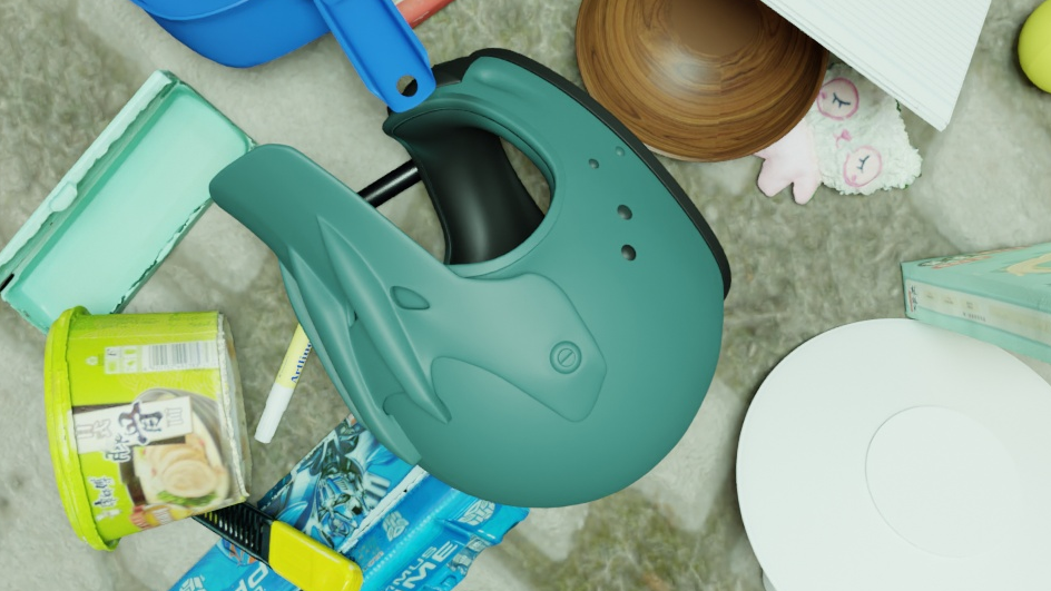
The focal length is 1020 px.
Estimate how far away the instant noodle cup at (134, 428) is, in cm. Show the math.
Edges: (113, 313), (113, 549)
True span ≈ 14.2 cm
Apparent span = 549 - 313 = 236 px
Distance = focal length × true span / apparent span = 1020 × 14.2 / 236 = 61.4 cm
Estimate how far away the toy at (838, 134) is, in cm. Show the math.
Edges: (755, 154), (919, 154)
True span ≈ 10.4 cm
Apparent span = 919 - 755 = 164 px
Distance = focal length × true span / apparent span = 1020 × 10.4 / 164 = 64.7 cm
